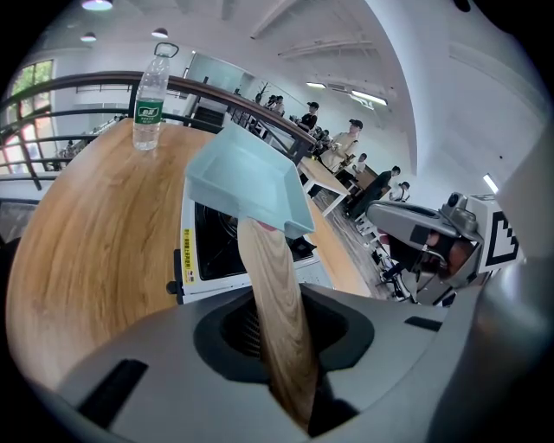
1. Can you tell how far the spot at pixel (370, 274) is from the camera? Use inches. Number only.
79.9
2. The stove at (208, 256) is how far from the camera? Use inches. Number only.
6.2
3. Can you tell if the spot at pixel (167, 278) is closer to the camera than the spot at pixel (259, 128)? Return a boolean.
true
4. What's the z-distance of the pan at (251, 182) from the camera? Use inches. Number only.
7.4
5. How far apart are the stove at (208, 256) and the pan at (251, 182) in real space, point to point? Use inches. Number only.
4.8
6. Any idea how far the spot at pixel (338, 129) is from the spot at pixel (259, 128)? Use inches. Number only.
130.0
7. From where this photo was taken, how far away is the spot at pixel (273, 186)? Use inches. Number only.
8.6
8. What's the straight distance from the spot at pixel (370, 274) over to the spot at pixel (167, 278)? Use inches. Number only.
110.6
